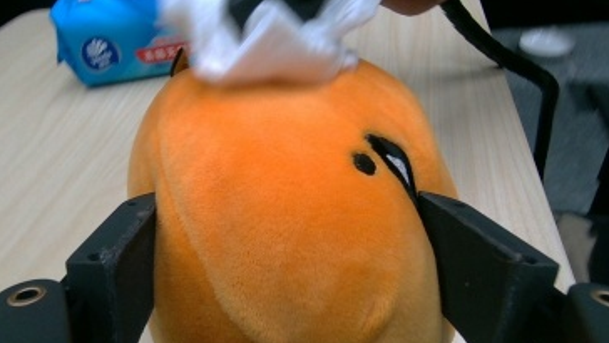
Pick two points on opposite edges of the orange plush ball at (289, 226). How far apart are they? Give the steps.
Physical size ≈ 5.7 cm
Edge pixels: (158, 228), (421, 225)
Apparent size = √((421 - 158)² + (228 - 225)²) = 263 px
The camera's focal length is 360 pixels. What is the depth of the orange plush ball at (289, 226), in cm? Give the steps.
Distance from the camera = focal length · physical size / apparent size = 360 · 5.7 / 263 = 7.8 cm
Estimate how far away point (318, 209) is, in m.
0.07
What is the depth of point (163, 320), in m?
0.08
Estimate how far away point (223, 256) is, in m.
0.07
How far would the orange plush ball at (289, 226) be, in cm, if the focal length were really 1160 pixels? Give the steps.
Distance from the camera = focal length · physical size / apparent size = 1160 · 5.7 / 263 = 25.1 cm
